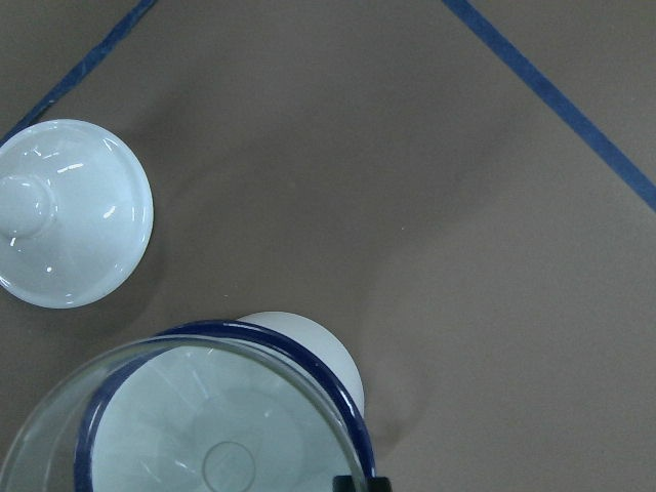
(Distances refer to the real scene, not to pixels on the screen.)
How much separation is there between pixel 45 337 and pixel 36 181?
9.6 cm

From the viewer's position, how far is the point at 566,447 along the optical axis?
0.25 meters

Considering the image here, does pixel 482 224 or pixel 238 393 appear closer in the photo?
pixel 238 393

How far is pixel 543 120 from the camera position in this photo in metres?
0.26

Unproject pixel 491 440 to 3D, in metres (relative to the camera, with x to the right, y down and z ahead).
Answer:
(0.087, 0.102, 0.253)

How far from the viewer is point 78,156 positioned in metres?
0.27

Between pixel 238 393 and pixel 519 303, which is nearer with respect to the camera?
pixel 238 393

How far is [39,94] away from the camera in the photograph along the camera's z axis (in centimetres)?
28.7

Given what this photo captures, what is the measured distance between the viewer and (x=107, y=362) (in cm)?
19.4

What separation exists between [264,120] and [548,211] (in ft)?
0.54

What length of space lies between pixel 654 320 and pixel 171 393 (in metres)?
0.24

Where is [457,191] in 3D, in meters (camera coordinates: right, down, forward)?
(0.070, -0.031, 0.259)

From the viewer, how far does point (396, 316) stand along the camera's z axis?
0.852 feet

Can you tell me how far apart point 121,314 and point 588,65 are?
11.60 inches

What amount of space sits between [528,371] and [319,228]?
0.14 meters

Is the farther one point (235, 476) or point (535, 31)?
point (535, 31)

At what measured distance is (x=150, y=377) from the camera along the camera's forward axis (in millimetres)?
185

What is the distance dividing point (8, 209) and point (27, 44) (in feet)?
0.39

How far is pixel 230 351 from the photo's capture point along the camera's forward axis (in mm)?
168

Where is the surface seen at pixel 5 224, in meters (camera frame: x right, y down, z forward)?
(-0.163, -0.012, 0.239)

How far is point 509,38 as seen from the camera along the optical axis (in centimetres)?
25.8
